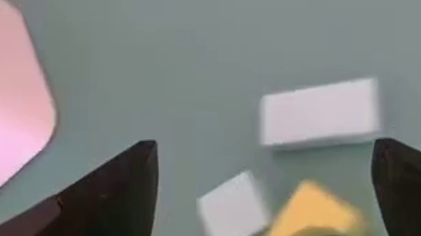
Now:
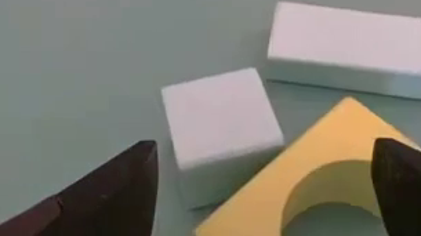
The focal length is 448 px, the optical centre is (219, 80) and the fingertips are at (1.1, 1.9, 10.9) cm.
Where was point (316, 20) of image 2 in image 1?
[291, 104]
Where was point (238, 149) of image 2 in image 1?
out of view
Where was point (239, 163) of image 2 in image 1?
out of view
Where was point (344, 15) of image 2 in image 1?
[310, 94]
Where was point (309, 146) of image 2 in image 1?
[284, 222]
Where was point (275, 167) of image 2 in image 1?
out of view
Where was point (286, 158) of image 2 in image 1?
[272, 231]
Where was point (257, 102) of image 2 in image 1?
[252, 198]
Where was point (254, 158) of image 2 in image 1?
out of view
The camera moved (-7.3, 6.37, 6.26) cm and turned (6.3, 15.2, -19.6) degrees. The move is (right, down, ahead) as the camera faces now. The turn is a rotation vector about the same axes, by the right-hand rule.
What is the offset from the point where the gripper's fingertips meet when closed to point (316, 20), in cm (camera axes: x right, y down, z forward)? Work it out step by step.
Same point in image 1: (291, 104)
Lens distortion: small
Without the rotation = (291, 104) rotated by (-6.3, -15.2, 19.6) degrees = (153, 156)
Disparity in x = 153 - 316 = -163 px
Pixels from centre = 153 - 219 = -66 px
Depth = (focal length · move right - pixels from centre · move ahead) / disparity = (448 · (-7.3) - (-66) · 6.26) / (-163) = (-3270.4 - (-413.16)) / (-163) = -2857.24 / (-163) = 17.5 cm
Right of the camera = (x - centre x) · depth / focal length = (316 - 219) · 17.5 / 448 = 3.8 cm
Down from the camera = (y - centre y) · depth / focal length = (20 - 80) · 17.5 / 448 = -2.3 cm
Offset = (right, down, depth) - fingertips = (3.8, -2.3, 17.5) - (1.1, 1.9, 10.9) = (2.7, -4.2, 6.6) cm
Between the fingers? no
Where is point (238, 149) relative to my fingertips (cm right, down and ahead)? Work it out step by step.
Same point in image 1: out of view, so can't triangulate
Estimated depth ≈ 12.8 cm
Right of the camera = (x - centre x) · depth / focal length = (238 - 219) · 12.8 / 448 = 0.5 cm
Down from the camera = (y - centre y) · depth / focal length = (149 - 80) · 12.8 / 448 = 2.0 cm
Offset = (right, down, depth) - fingertips = (0.5, 2.0, 12.8) - (1.1, 1.9, 10.9) = (-0.6, 0.1, 1.9) cm
Between the fingers? no
